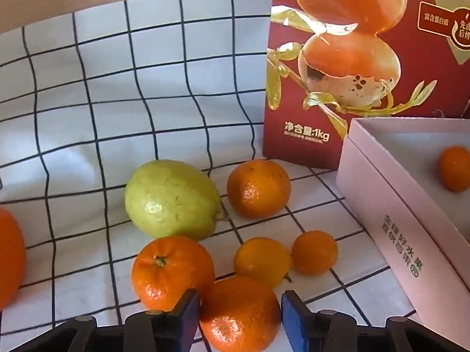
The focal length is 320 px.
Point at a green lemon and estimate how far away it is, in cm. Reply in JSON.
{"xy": [172, 199], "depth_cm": 20.1}
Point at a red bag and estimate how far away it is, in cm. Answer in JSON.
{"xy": [366, 44], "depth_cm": 21.3}
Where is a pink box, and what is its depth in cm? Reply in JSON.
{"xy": [401, 229], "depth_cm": 19.3}
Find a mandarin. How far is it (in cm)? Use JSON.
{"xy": [239, 315], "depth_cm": 15.2}
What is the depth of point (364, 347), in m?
0.09
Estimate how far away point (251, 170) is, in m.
0.23
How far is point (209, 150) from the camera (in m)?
0.28
